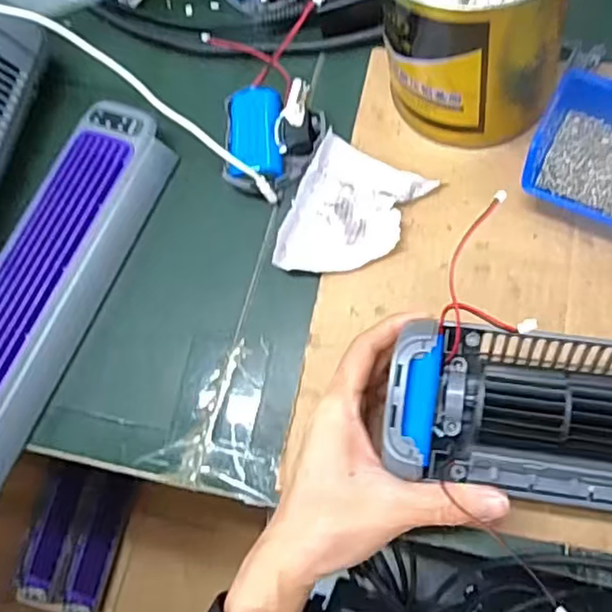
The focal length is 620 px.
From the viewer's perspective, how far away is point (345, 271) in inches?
16.49

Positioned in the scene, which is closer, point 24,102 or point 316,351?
point 316,351

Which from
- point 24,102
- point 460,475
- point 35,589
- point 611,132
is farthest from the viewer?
point 35,589

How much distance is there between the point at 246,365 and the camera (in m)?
0.421

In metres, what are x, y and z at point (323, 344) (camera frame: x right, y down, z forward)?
(0.015, 0.025, 0.409)

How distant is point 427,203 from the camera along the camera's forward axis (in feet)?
1.372

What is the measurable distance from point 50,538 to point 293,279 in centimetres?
86.1

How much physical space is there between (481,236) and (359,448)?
6.71 inches

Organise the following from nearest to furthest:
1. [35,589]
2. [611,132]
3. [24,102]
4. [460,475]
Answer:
[460,475]
[611,132]
[24,102]
[35,589]

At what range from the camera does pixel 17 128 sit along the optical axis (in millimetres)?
501

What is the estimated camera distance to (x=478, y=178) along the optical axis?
414 millimetres

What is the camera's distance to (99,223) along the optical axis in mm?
455

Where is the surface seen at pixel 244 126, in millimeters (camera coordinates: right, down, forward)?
(-41, -129, 454)

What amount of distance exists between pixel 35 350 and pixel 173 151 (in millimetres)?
167

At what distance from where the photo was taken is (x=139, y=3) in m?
0.532

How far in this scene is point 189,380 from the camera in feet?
1.404

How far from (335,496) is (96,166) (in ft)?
0.980

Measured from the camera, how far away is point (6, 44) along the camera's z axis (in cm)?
48.4

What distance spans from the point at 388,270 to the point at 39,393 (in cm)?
24.3

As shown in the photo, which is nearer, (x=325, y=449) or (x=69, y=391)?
(x=325, y=449)

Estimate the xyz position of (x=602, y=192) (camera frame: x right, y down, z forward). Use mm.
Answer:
(195, -74, 380)

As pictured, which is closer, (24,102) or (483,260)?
(483,260)

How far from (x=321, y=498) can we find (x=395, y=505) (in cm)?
3.6
